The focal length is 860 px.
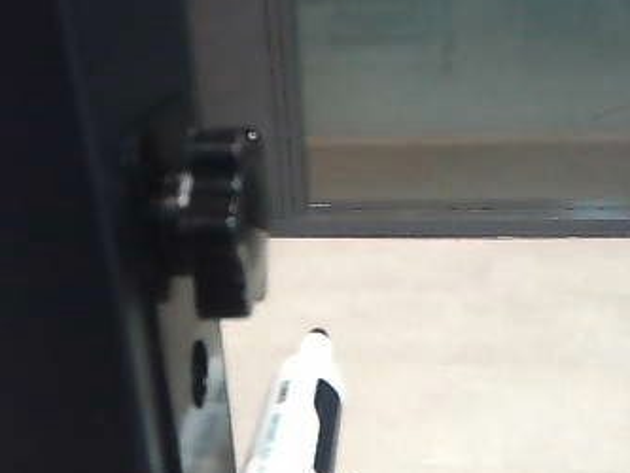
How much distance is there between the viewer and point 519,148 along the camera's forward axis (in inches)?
80.16

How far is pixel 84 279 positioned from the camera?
0.279ft

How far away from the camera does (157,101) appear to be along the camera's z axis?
3.70 inches

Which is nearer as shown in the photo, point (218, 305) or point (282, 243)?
point (218, 305)

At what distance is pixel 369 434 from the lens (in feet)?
4.79

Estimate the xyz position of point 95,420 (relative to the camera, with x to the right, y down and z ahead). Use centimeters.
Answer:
(-2.4, 2.0, 9.2)

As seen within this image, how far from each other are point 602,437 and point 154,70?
1456mm

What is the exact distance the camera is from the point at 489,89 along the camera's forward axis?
1.98 meters

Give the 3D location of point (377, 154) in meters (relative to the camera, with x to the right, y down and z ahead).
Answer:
(0.150, -0.198, 2.073)

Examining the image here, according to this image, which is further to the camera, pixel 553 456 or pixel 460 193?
pixel 460 193

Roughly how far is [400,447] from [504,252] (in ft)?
2.58

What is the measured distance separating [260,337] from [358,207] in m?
0.50

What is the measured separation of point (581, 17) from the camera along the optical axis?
1.90 metres

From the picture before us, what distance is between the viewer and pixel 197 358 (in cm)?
10.9

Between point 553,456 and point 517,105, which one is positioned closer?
point 553,456

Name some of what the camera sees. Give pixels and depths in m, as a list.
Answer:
- black knob (207,212): 0.092 m

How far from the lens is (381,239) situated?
218.1 cm

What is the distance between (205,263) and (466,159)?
2009 mm
